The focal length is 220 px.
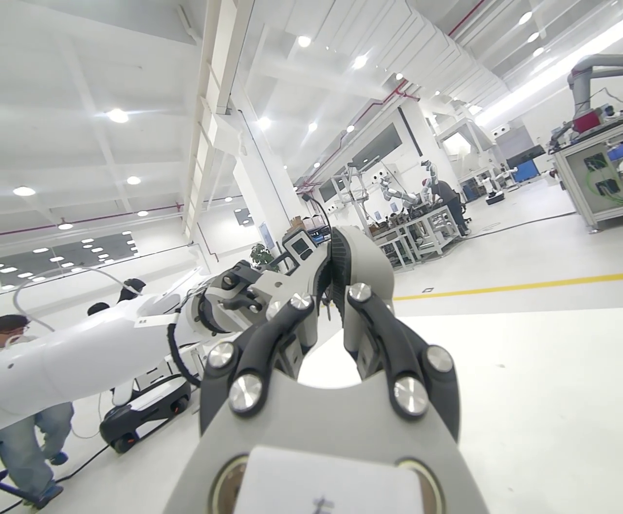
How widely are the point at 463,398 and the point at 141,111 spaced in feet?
15.964

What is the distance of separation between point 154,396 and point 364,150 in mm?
6582

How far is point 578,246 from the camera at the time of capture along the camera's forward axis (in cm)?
214.1

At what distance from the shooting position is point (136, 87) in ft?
9.872

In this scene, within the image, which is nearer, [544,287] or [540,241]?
[544,287]

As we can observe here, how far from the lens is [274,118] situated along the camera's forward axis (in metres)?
4.403

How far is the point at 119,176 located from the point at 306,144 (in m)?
3.994

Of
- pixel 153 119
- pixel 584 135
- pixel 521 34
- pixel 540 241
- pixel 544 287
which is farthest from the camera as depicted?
pixel 521 34

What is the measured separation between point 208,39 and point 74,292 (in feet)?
18.969

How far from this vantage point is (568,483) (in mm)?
199

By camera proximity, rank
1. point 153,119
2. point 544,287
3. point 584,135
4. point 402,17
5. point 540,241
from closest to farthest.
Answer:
point 544,287
point 584,135
point 540,241
point 402,17
point 153,119

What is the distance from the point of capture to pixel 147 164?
4.328 meters

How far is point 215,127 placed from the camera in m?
3.303

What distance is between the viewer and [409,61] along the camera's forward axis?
3746 mm

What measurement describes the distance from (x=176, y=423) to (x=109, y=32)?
4.137m

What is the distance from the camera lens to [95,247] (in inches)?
203.39

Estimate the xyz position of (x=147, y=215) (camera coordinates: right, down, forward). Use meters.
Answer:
(-4.811, -0.656, 5.706)

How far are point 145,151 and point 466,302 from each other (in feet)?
18.431

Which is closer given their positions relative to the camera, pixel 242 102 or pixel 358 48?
pixel 358 48

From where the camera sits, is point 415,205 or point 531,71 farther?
point 531,71

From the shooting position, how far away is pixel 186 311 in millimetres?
227

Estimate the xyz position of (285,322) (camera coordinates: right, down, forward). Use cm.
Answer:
(-1.6, 3.0, 7.9)

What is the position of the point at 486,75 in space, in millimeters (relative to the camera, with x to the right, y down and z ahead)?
(3625, -3824, 5030)
